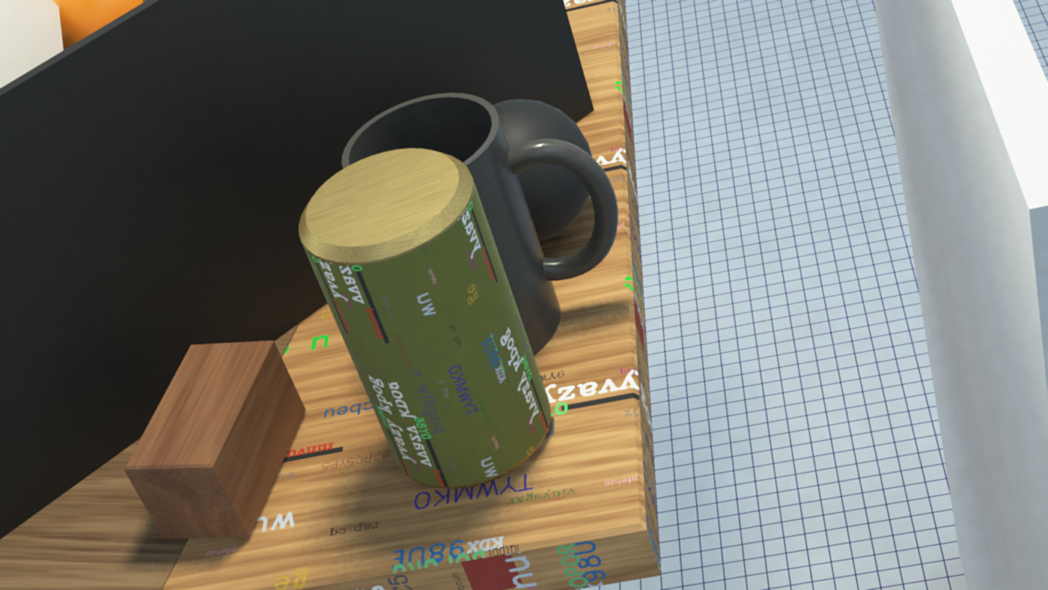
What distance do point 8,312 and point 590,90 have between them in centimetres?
32.4

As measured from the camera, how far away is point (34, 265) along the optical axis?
67.9 centimetres

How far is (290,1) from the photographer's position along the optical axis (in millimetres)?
714

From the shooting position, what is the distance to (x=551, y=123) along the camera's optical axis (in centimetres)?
74.3

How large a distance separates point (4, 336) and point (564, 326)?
0.229 meters

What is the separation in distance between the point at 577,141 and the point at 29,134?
0.765ft

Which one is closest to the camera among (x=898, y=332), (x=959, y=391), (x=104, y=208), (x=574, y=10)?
(x=104, y=208)

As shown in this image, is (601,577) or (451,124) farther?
(451,124)

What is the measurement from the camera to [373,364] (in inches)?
24.65

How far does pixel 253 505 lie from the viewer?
2.219ft

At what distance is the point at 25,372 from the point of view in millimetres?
693

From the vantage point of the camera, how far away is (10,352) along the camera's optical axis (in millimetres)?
685

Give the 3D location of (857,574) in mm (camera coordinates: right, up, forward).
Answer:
(276, -231, 1404)

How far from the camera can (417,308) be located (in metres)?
0.603

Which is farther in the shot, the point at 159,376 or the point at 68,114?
the point at 159,376

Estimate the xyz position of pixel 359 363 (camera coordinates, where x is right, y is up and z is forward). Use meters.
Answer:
(-0.061, -0.026, 0.634)

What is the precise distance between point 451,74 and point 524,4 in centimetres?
5.0
